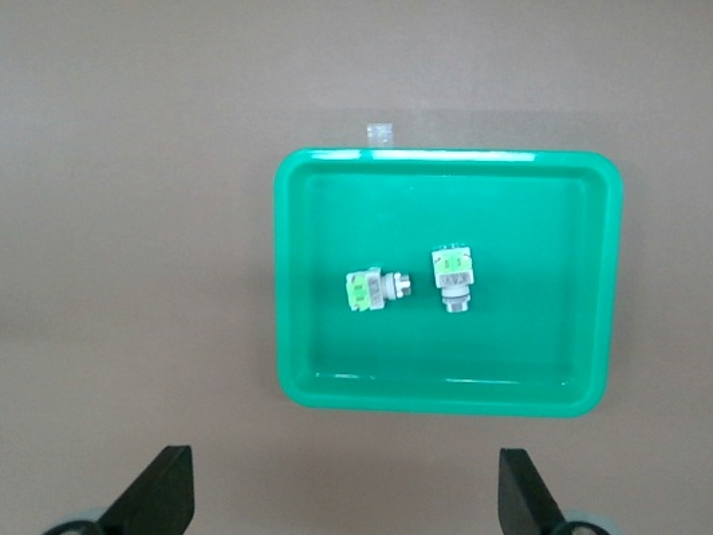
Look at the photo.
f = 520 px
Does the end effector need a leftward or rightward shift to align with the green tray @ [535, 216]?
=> In the photo, the green tray is found to the right of the gripper.
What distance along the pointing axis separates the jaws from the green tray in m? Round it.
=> Ignoring sideways offset, the green tray is ahead of the fingertips along the gripper's pointing direction by 0.36 m.
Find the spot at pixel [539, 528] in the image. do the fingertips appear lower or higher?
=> In the image, the fingertips appear higher than the spot at pixel [539, 528].
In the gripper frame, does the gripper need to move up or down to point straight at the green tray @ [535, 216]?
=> To aim directly at the green tray @ [535, 216], the end effector must shift, in its own frame, up.
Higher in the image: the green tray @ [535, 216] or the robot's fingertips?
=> In the image, the green tray @ [535, 216] appears higher than the robot's fingertips.
